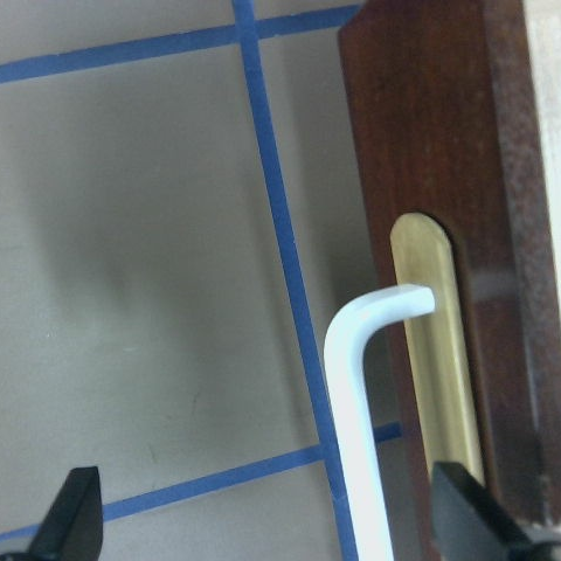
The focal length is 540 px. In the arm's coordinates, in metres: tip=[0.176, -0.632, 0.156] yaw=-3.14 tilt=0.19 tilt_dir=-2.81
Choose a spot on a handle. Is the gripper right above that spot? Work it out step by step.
Handle: at (386, 306)
Where the gripper would land: (196, 369)
Offset right in the image ≈ 0.048 m
Offset up in the image ≈ 0.048 m
Image right, in the arm's axes = (cos(yaw), sin(yaw)) = (cos(-3.14), sin(-3.14)) = (-1.000, -0.002)
Image up, in the arm's axes = (-sin(yaw), cos(yaw)) = (0.002, -1.000)
Move = offset right · image right + offset up · image up = 0.048 · (-1.000, -0.002) + 0.048 · (0.002, -1.000) = (-0.048, -0.048) m
Goal = tip + move = (0.176, -0.632) + (-0.048, -0.048) = (0.128, -0.680) m
Length of the move = √((-0.048)² + (-0.048)²) = 0.068 m
Lined up (within 0.02 m)? 0.068 ≥ 0.02, so no
